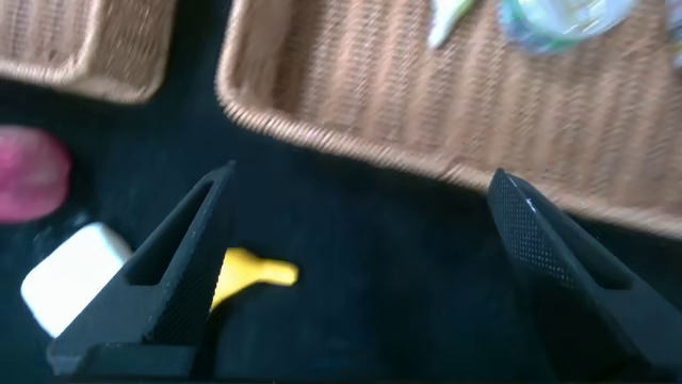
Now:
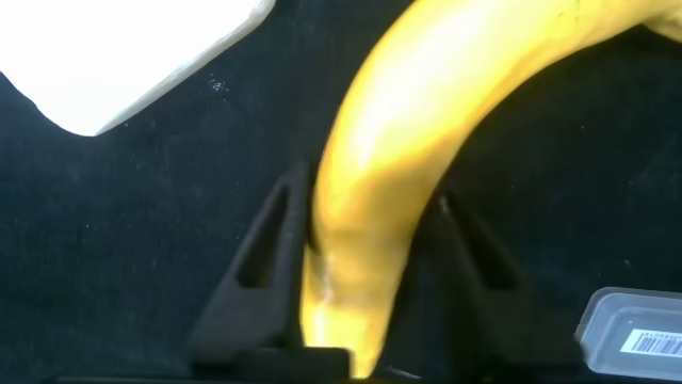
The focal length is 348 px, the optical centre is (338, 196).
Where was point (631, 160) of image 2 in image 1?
[285, 329]
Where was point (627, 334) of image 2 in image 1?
out of view
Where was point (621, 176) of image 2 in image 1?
[284, 336]
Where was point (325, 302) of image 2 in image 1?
out of view
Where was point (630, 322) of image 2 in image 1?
out of view
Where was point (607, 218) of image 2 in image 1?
[286, 356]
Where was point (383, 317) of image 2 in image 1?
out of view
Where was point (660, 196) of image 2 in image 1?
[303, 344]
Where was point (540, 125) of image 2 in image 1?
[244, 318]
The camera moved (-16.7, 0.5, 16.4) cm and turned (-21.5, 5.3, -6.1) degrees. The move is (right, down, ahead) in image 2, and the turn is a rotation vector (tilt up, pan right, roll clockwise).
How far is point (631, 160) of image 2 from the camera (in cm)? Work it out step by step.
Match in image 1: (285, 329)
Lens distortion: small
Without the rotation = (285, 329) rotated by (21.5, -5.3, 6.1) degrees = (249, 186)
Shift in x = 249 - 631 = -382 px
Pixels from centre = 249 - 338 = -89 px
Depth = (focal length * move right - pixels from centre * move ahead) / shift = (348 * (-16.7) - (-89) * 16.4) / (-382) = (-5811.6 - (-1459.6)) / (-382) = -4352 / (-382) = 11.4 cm
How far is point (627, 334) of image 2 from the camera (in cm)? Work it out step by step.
Match in image 1: out of view, so can't triangulate
Depth by eye ~ 14.0 cm
